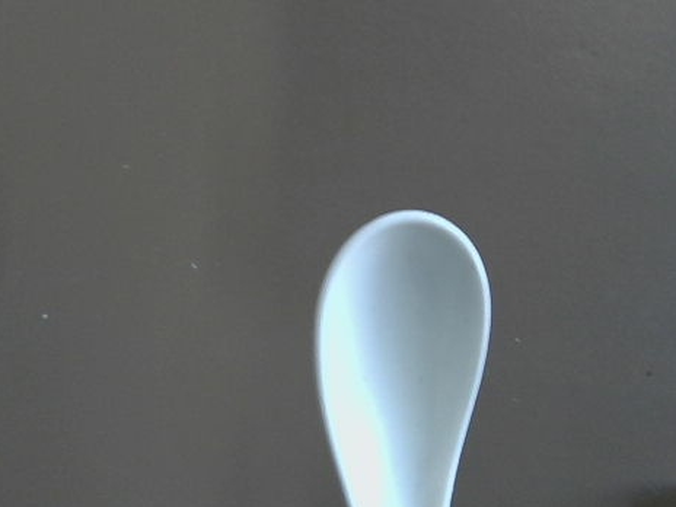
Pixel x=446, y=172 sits 28 centimeters from the camera.
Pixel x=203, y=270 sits 30 centimeters from the camera.
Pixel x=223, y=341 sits 29 centimeters from the camera.
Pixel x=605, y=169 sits 26 centimeters from the camera.
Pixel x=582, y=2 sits 27 centimeters from the camera.
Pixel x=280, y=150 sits 29 centimeters from the camera.
